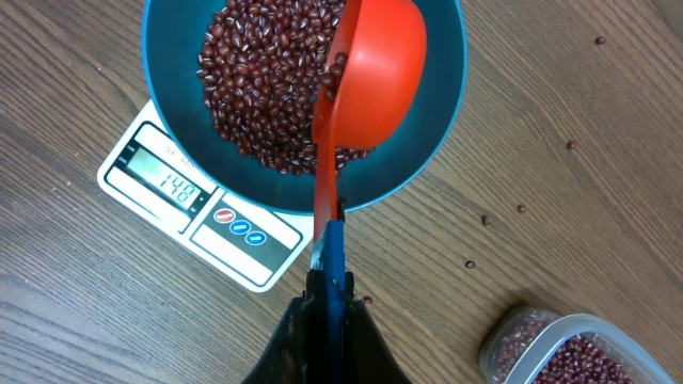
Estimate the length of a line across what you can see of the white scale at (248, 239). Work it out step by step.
Physical span ≈ 15.1 cm
Edges: (120, 140), (290, 263)
Span in pixels = √((290 - 120)² + (263 - 140)²) = 210 px
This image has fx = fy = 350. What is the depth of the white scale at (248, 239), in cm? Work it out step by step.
Distance = focal length · physical span / span in pixels = 350 · 15.1 / 210 = 25.2 cm
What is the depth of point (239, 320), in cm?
28.7
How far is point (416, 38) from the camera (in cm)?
14.6
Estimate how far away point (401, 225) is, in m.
0.30
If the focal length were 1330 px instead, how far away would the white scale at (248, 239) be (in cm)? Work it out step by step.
Distance = focal length · physical span / span in pixels = 1330 · 15.1 / 210 = 95.6 cm
